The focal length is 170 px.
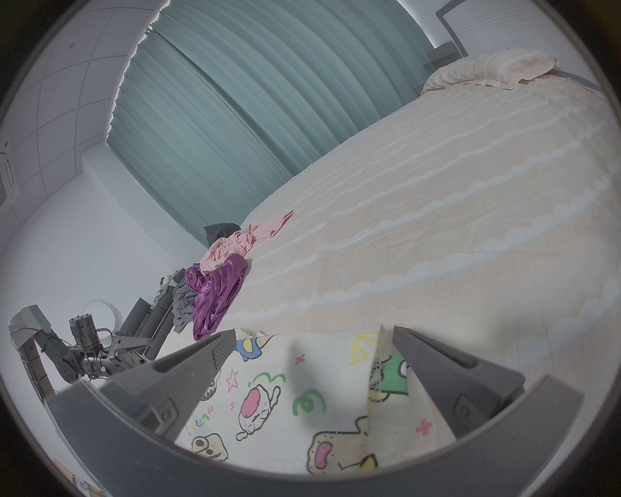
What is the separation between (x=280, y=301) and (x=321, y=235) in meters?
0.122

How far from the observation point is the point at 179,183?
1.593m

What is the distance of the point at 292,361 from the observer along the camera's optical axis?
9.7 cm

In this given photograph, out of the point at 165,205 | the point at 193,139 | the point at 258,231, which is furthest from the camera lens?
the point at 165,205

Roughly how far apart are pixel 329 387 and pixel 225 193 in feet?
6.332

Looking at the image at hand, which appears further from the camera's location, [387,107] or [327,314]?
[387,107]

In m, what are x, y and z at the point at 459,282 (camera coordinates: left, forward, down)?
(-0.106, 0.093, 0.023)

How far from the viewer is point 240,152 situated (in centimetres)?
131.9

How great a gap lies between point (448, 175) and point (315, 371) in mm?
250

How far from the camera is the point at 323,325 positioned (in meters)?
0.151

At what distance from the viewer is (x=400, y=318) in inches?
4.29

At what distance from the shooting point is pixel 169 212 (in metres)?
1.888

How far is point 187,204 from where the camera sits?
178.2 centimetres

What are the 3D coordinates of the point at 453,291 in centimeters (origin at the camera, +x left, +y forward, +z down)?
(-10.0, 9.3, 2.9)

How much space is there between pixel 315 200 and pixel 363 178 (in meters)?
0.144

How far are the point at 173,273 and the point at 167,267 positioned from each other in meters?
0.114

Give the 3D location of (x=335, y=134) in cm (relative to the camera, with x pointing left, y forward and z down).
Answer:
(-19.2, 114.1, -89.2)

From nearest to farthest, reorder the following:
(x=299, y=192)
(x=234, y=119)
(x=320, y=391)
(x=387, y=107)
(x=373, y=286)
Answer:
(x=320, y=391) < (x=373, y=286) < (x=299, y=192) < (x=387, y=107) < (x=234, y=119)

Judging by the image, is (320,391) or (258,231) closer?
(320,391)

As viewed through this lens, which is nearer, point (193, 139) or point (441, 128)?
point (441, 128)

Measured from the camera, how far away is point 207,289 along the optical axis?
14.41 inches

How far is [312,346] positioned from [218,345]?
0.189 ft

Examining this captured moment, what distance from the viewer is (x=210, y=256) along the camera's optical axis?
1.741 feet
